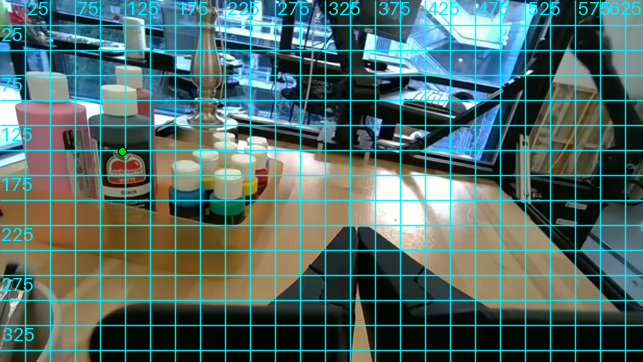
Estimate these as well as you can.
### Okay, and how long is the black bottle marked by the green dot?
I'd say 4.2 in.

